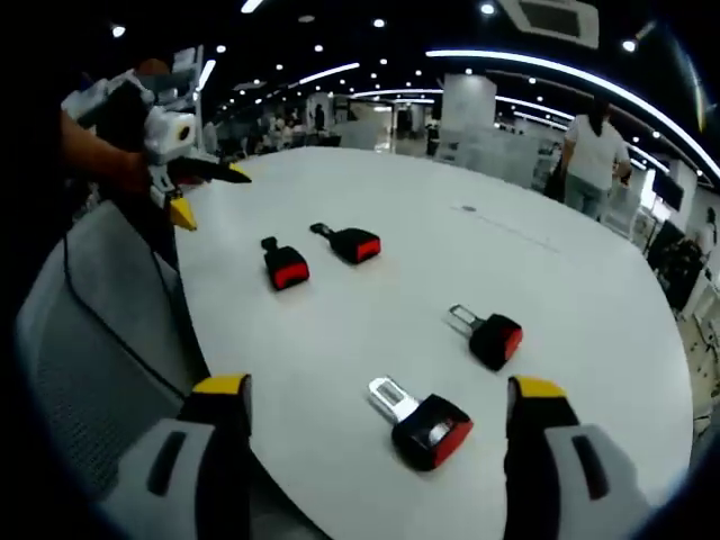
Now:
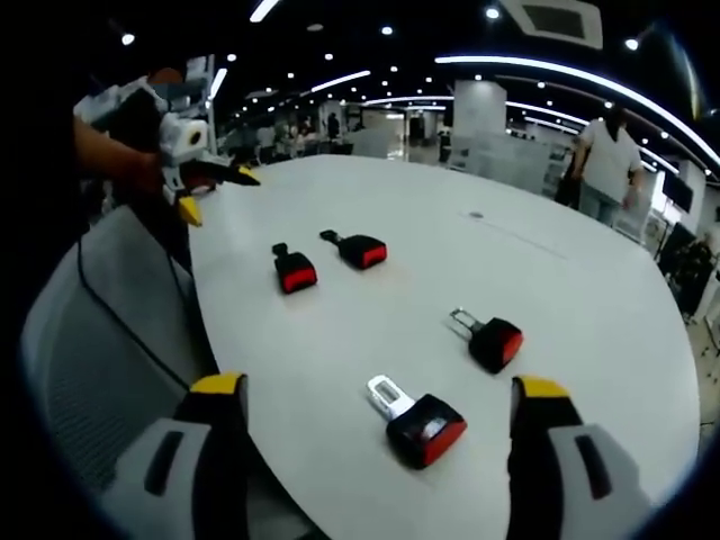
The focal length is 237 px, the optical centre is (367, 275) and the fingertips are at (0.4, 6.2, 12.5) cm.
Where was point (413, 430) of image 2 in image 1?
[420, 432]
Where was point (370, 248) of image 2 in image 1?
[364, 241]
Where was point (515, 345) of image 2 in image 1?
[515, 342]
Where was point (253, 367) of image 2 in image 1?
[248, 368]
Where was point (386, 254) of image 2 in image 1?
[380, 248]
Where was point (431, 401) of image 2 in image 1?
[436, 401]
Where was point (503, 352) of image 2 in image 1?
[504, 349]
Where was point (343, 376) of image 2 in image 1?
[342, 375]
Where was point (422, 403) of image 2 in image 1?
[427, 404]
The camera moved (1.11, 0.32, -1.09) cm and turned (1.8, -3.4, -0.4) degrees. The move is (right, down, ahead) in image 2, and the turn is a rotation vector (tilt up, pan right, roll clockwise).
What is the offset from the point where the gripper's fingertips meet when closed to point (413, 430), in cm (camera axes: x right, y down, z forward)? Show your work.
In image 1: (420, 432)
Lens distortion: too large to triangulate
Depth by eye ≈ 13.9 cm
Right of the camera ≈ 3.2 cm
Down from the camera ≈ 10.9 cm
Offset = (right, down, depth) − fingertips = (3.2, 10.9, 13.9) − (0.4, 6.2, 12.5) = (2.8, 4.7, 1.4) cm
Between the fingers? no
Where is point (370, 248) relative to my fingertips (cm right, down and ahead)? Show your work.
In image 1: (364, 241)
Lens distortion: small
Without the rotation = (364, 241) rotated by (-1.8, 3.4, 0.4) degrees = (378, 249)
Shift in x = 378 − 370 = 8 px, too small to triangulate
Depth by eye ≈ 34.6 cm
Right of the camera = (x − centre x) × depth ÷ focal length = (370 − 367) × 34.6 ÷ 237 = 0.4 cm
Down from the camera = (y − centre y) × depth ÷ focal length = (248 − 275) × 34.6 ÷ 237 = -3.9 cm
Offset = (right, down, depth) − fingertips = (0.4, -3.9, 34.6) − (0.4, 6.2, 12.5) = (0.0, -10.1, 22.1) cm
Between the fingers? no
